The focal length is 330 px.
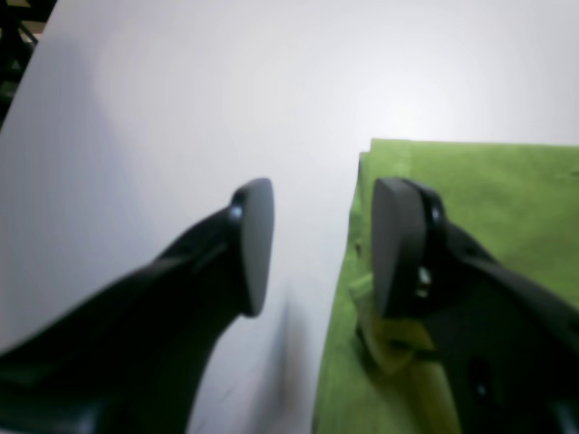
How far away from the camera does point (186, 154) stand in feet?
0.711

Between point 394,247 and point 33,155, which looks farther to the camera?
point 33,155

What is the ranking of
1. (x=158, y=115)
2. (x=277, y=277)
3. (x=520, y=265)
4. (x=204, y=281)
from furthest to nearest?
(x=158, y=115) > (x=277, y=277) > (x=520, y=265) > (x=204, y=281)

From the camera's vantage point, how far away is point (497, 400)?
6.3 centimetres

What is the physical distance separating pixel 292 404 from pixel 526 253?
12.4cm

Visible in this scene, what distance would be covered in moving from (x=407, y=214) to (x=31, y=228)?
27.4cm

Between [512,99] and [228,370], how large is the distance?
194mm

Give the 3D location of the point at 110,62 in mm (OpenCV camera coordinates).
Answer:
(-138, -120, 273)

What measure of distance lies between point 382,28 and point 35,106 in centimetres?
28.4

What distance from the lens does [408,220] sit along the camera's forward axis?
0.273 ft

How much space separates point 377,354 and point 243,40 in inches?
8.22

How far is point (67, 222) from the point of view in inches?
9.53

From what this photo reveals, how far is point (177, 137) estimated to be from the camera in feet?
0.734

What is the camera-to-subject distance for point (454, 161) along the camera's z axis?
0.145m

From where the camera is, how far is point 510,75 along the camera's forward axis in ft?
0.494

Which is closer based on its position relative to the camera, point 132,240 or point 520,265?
point 520,265

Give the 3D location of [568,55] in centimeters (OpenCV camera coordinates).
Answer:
(13.4, -7.8, 14.2)

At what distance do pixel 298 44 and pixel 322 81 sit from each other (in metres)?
0.034

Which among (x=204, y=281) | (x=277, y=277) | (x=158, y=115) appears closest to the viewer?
(x=204, y=281)

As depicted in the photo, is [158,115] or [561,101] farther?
[158,115]

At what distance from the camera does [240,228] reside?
0.088 m

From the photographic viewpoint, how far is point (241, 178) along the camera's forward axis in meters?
0.195

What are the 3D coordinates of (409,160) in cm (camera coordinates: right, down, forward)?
(5.8, -2.8, 15.3)
